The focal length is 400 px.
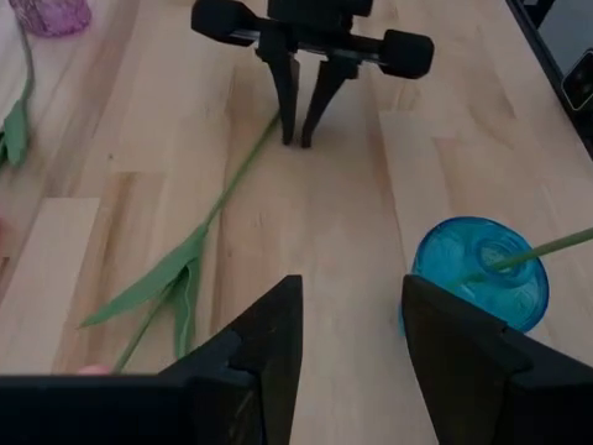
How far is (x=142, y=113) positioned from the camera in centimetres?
37.2

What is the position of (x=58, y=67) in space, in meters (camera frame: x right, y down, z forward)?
(-0.232, -0.151, 0.402)

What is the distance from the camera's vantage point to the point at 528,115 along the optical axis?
1.268ft

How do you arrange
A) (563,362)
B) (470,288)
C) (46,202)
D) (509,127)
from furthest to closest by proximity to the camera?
1. (509,127)
2. (46,202)
3. (470,288)
4. (563,362)

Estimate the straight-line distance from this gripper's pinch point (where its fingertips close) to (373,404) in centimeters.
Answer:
16.6

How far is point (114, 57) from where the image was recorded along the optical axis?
413 millimetres

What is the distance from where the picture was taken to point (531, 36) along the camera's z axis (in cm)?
45.9

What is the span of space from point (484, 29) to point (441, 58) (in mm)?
90

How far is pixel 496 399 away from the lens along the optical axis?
0.06m

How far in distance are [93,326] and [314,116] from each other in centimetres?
22.9

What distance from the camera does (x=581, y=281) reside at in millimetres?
290

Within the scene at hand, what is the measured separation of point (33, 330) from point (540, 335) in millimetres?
339

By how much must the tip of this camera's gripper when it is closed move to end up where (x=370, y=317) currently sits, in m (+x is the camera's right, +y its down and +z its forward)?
(0.035, 0.045, 0.164)

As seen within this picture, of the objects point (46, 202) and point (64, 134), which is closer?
point (46, 202)

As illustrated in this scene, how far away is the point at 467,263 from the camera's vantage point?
0.20m

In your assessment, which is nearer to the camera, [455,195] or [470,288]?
[470,288]

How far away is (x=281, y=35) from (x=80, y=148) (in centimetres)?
19.3

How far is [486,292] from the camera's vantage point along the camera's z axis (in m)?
0.19

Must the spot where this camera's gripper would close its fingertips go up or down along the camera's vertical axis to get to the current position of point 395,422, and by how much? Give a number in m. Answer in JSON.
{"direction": "down", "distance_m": 0.101}

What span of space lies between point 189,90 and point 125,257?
180 mm

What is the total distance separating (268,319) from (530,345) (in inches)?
1.84

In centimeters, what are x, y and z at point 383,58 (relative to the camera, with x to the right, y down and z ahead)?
(6.8, -12.7, 30.8)

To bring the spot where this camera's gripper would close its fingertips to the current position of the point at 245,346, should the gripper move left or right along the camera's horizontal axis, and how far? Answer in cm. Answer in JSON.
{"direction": "left", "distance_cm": 2.5}

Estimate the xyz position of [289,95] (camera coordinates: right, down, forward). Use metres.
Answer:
(-0.005, -0.106, 0.336)

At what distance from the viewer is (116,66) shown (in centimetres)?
40.6

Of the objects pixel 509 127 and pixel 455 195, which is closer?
pixel 455 195

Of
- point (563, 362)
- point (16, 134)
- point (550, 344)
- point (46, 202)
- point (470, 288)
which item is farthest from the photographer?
point (16, 134)
